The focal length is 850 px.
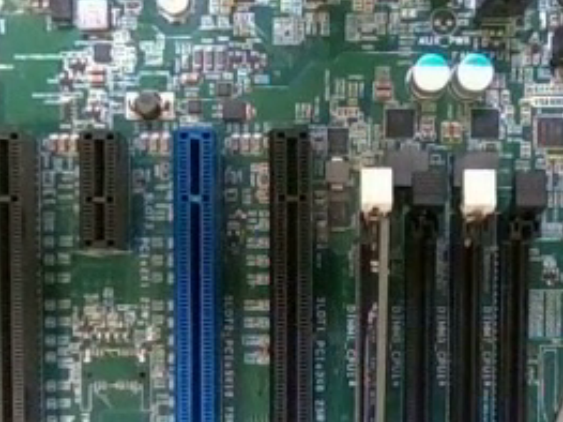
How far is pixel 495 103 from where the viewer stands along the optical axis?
19.0 cm

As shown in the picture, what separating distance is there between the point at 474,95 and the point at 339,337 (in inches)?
2.38

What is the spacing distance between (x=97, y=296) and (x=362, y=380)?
0.205 ft

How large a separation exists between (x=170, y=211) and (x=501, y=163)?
7.4 cm

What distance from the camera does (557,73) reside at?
190 mm

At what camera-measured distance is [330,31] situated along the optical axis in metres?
0.19

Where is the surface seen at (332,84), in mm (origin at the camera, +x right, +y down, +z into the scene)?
(11, -27, 192)

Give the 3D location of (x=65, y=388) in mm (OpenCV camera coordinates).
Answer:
(-49, 40, 189)

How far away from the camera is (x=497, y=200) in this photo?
0.18m

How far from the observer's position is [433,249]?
0.18m

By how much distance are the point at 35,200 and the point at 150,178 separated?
2.6 cm

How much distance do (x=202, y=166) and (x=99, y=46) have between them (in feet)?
0.12

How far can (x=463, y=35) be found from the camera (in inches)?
7.55

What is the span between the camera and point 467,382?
0.596ft

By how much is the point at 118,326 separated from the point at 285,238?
4.3 cm

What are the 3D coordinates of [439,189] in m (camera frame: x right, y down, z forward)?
(0.033, -0.004, 0.175)

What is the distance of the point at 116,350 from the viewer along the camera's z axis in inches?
7.43

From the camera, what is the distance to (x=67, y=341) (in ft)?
0.62
